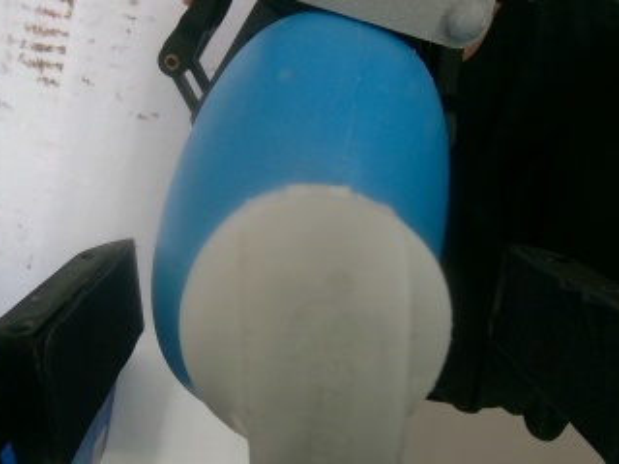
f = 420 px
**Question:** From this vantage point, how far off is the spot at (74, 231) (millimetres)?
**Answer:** 302

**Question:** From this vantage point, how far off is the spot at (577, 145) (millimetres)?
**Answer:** 391

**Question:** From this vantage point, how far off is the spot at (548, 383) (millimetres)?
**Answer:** 82

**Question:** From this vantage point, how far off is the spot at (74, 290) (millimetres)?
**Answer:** 71

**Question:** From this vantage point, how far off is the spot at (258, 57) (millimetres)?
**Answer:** 87

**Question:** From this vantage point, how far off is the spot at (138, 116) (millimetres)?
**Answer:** 293

